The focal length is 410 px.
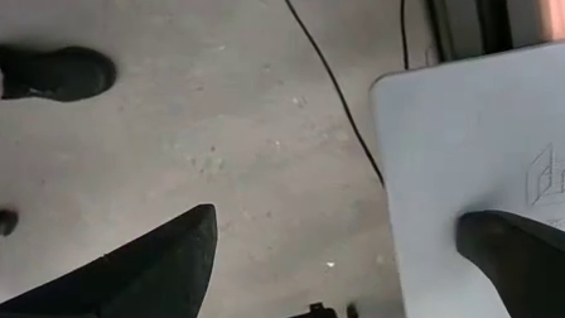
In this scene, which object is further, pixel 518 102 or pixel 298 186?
pixel 298 186

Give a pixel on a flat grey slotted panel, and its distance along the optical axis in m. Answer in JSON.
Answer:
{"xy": [550, 183], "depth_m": 0.102}

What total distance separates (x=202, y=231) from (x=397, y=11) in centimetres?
87.2

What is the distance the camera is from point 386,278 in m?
1.136

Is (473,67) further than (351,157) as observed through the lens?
No

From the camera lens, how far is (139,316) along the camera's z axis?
0.071 m

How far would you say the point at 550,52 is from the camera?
3.49 inches

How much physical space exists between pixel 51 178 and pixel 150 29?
0.462 metres

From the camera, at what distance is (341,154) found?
3.257 ft

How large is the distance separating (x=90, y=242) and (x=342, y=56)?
818 millimetres

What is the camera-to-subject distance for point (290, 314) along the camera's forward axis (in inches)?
47.59

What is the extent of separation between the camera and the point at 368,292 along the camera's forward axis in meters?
1.161

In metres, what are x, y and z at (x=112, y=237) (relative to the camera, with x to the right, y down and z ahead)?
(-0.444, 0.208, 1.126)

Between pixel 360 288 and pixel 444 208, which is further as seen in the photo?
pixel 360 288

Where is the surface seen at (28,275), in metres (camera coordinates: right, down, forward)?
(-0.695, 0.321, 1.189)

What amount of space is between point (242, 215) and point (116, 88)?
16.68 inches

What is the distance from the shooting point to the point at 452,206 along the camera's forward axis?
10.7 cm

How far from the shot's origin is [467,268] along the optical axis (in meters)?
0.114
